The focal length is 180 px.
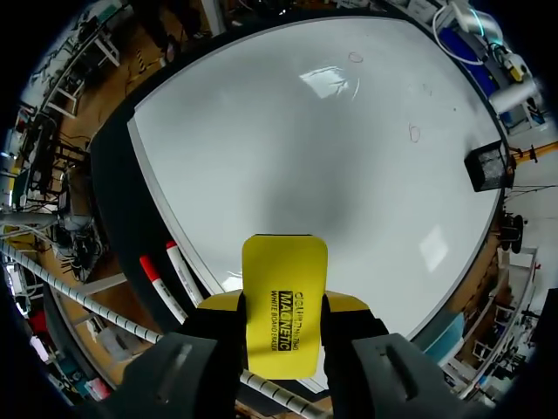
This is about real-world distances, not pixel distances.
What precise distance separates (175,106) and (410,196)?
0.356 metres

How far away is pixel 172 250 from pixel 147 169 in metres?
0.118

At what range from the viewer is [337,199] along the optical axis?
0.657 ft

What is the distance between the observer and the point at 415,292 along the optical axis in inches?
7.77

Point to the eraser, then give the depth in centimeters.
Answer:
(284, 301), 9.3 centimeters

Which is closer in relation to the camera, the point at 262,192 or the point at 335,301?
the point at 335,301

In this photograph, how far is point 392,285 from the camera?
19.7 cm

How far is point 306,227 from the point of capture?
0.650 feet

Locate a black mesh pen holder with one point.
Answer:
[488, 166]

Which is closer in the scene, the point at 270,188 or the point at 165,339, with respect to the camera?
the point at 165,339

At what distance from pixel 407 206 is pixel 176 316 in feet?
1.104

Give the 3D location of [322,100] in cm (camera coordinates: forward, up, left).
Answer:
(20.7, 15.0, -5.1)

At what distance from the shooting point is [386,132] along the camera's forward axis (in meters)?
0.207

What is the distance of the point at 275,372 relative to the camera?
0.283 ft

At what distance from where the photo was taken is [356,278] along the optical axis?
0.644ft

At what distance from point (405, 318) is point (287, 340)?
0.735 ft

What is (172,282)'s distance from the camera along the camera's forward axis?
195 millimetres

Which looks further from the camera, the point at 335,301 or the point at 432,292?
the point at 432,292

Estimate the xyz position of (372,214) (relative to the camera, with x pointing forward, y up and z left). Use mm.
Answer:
(201, 0, -106)
